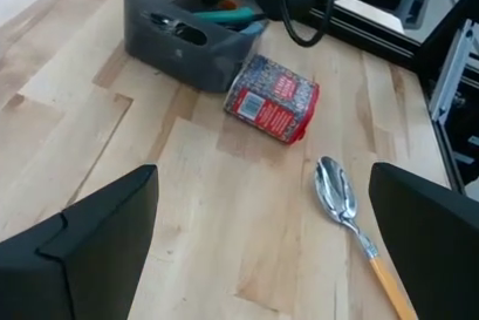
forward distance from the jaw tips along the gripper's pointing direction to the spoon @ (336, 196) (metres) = 0.205
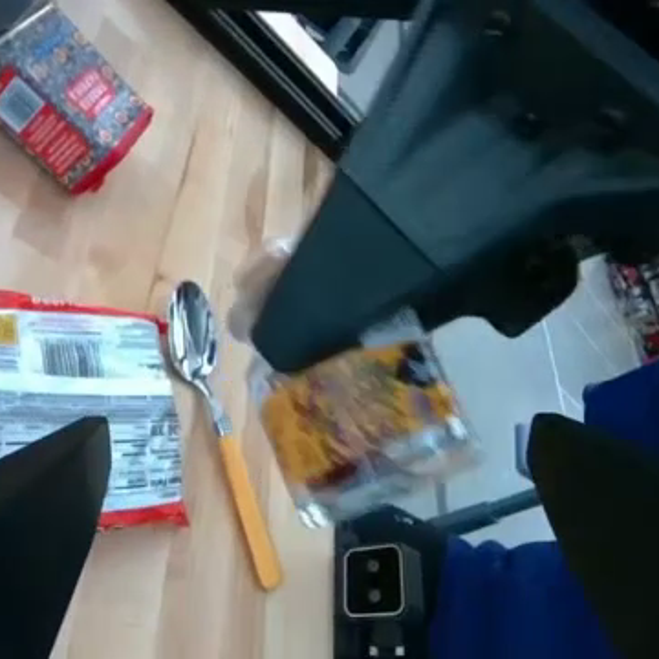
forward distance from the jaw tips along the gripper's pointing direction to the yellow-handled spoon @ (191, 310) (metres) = 0.256
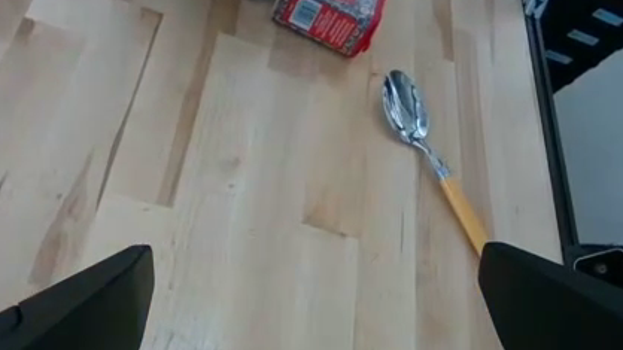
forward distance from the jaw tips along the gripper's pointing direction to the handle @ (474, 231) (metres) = 0.240
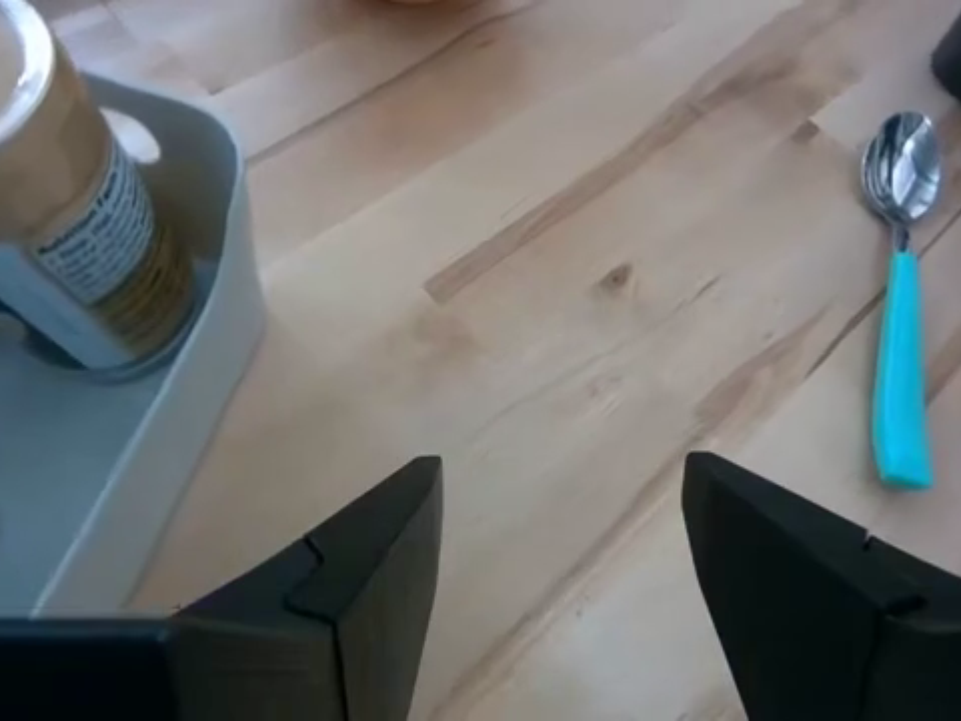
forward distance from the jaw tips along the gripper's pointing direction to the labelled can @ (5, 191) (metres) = 0.044
